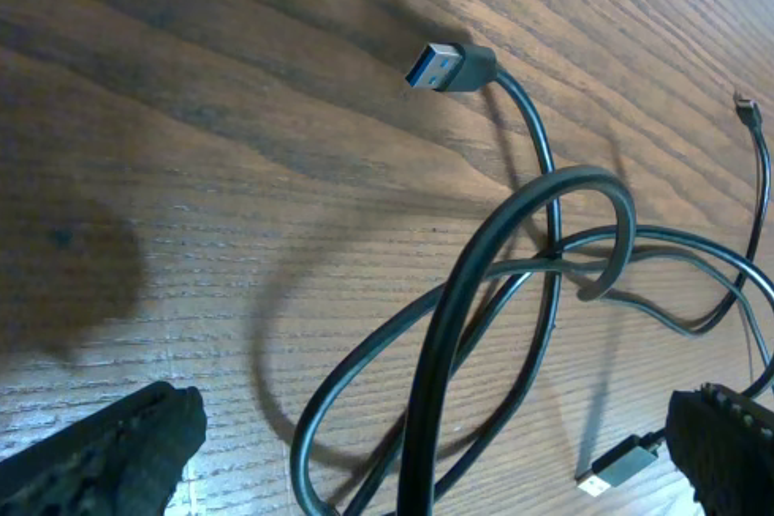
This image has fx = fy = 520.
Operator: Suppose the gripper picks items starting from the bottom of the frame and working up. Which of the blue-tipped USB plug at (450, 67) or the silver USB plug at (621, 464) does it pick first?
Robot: the silver USB plug
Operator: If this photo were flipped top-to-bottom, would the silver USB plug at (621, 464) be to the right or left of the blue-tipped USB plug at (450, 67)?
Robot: right
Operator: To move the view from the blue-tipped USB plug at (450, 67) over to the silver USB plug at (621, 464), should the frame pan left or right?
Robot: right
